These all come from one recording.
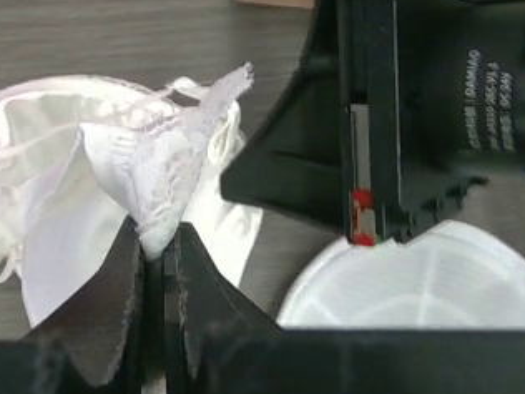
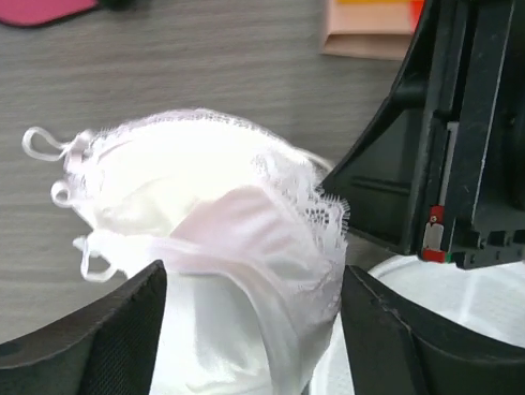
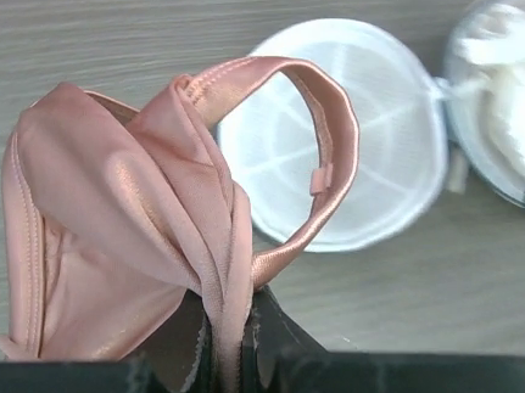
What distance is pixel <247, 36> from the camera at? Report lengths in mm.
372
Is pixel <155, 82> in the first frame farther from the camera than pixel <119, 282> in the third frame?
yes
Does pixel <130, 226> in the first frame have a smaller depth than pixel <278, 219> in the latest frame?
yes
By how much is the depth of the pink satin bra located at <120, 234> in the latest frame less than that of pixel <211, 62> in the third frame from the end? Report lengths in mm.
232
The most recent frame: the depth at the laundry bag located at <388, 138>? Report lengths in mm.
348
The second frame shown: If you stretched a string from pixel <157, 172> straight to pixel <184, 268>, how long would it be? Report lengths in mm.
85
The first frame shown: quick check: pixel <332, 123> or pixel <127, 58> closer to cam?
pixel <332, 123>
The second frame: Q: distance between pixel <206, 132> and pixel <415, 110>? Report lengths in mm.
110
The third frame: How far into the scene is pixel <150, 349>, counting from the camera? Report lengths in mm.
83
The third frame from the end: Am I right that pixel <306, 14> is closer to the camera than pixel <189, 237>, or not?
no
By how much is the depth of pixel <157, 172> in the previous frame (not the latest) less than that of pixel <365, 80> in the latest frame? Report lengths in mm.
126
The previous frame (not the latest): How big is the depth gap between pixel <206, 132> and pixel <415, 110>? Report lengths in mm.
68
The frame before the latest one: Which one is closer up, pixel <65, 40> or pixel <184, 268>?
pixel <184, 268>
